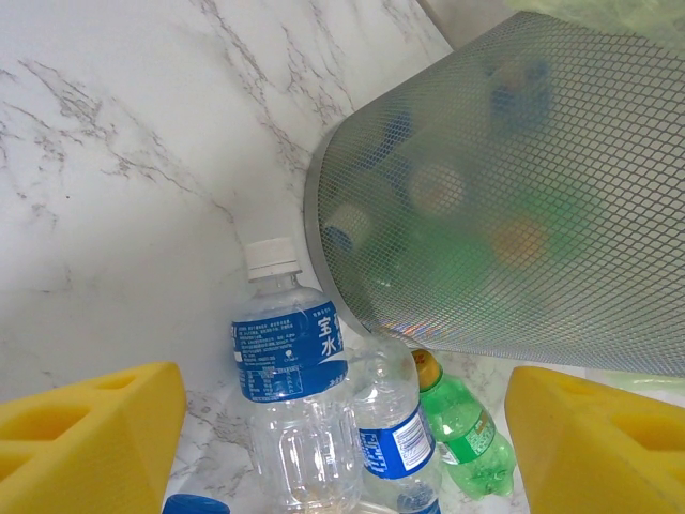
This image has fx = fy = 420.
Where should a robot be, right or left of the green bottle at (462, 434), to pull it away from the side edge of the picture it's nearest?
[A] left
[B] right
[A] left
A tray lid slides in from the camera's right side. Which is hidden last: the blue-labelled bottle at (288, 359) or the green bottle at (462, 434)?
[A] the blue-labelled bottle
[B] the green bottle
[A] the blue-labelled bottle
If the blue-labelled bottle at (288, 359) and the green bottle at (462, 434) were towed in a line straight toward the camera, would the blue-labelled bottle at (288, 359) be in front?
[A] yes
[B] no
[A] yes
Would the blue-labelled bottle at (288, 359) need a longer hook than the green bottle at (462, 434) to pull it in to the camera?
[A] no
[B] yes
[A] no
